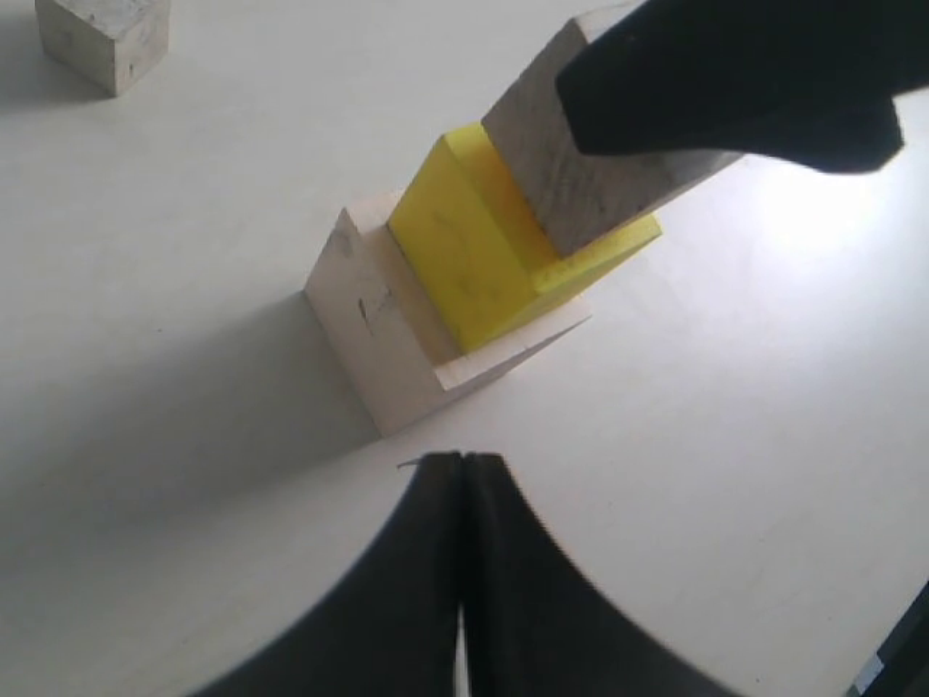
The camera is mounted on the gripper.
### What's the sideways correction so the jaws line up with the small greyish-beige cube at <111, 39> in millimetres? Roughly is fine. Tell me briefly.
About 150 millimeters to the left, I think.

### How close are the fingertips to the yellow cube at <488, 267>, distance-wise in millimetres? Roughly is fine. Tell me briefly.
Looks like 121 millimeters.

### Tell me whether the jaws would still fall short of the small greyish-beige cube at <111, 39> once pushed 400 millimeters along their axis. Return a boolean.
False

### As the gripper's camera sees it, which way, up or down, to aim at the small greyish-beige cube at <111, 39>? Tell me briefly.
Up from the camera's view.

